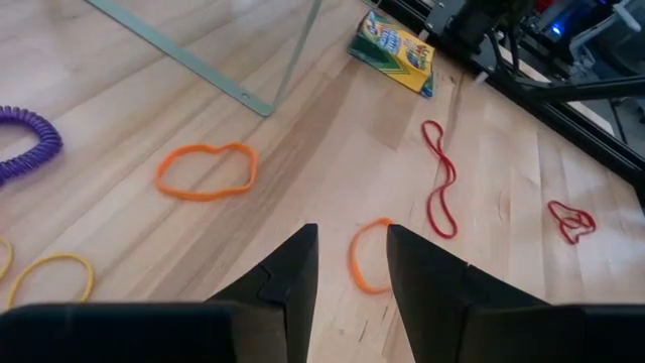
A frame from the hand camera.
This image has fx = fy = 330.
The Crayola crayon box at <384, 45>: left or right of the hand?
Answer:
right
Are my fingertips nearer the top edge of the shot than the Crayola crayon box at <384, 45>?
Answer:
no
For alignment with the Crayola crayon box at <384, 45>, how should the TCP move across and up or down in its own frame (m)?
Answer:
right by 0.058 m, then up by 0.078 m
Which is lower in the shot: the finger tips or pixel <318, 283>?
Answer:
pixel <318, 283>
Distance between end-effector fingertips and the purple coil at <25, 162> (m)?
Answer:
approx. 0.188 m
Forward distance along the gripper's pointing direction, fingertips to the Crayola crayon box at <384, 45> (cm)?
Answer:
approx. 31.5 cm
